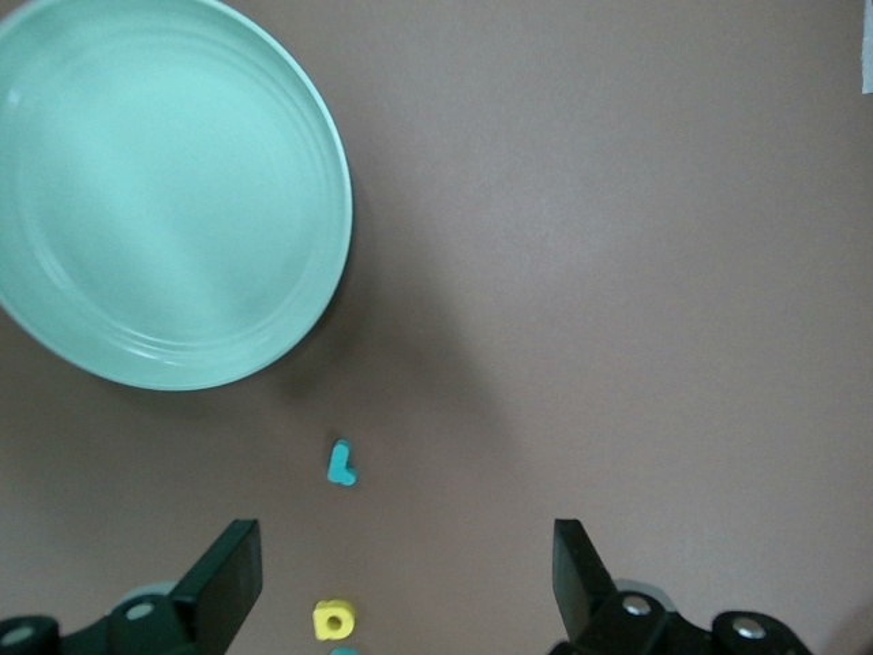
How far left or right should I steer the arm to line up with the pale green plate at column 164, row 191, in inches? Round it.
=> left: 6 inches
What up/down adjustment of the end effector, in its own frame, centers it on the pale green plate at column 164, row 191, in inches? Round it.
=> up: 5 inches
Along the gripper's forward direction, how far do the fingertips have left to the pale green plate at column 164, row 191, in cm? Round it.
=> 13 centimeters
